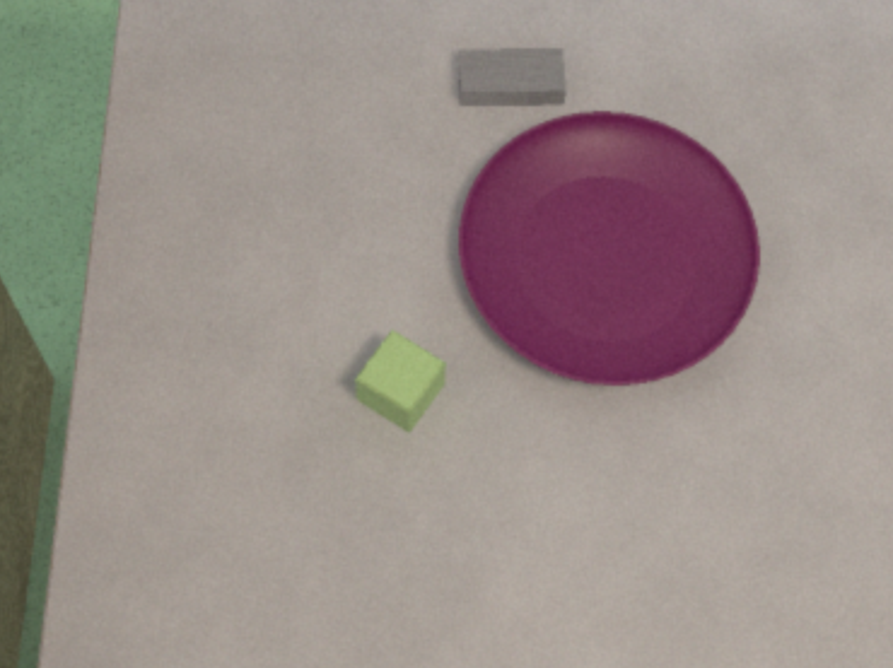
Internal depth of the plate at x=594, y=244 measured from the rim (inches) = 0.7
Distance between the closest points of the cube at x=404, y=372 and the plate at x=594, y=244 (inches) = 1.5
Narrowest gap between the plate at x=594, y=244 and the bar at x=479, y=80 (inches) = 0.7
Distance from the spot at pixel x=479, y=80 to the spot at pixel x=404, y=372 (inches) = 8.1
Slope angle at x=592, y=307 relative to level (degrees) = 0
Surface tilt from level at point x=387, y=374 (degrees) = 0
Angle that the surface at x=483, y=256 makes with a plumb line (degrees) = 63
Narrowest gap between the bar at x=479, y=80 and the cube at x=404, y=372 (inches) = 6.7
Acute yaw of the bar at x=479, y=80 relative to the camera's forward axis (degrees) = 85
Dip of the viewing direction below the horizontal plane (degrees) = 67
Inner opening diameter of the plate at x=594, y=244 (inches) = 6.8
